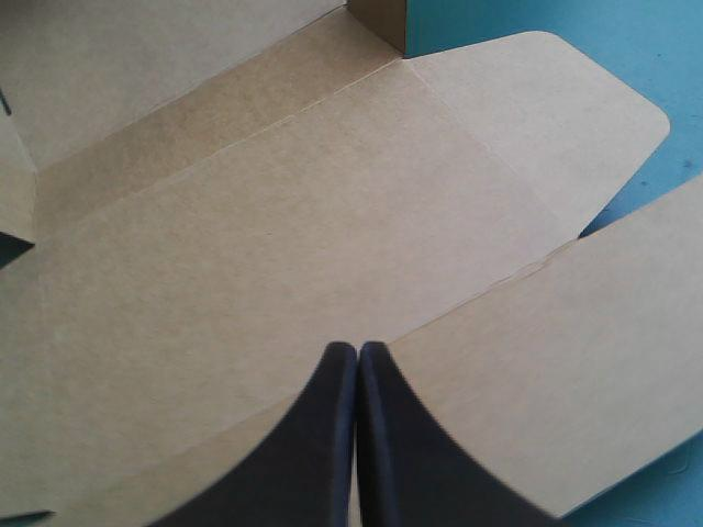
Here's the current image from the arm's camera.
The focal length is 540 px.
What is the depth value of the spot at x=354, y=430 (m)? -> It's 0.101 m away.
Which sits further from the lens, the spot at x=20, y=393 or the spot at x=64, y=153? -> It's the spot at x=64, y=153.
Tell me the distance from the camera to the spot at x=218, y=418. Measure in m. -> About 0.252 m from the camera.
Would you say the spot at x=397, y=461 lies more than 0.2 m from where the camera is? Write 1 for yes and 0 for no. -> 0
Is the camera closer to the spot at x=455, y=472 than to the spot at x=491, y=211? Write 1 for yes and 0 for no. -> 1
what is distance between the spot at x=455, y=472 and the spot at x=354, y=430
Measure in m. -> About 0.032 m, straight-line.
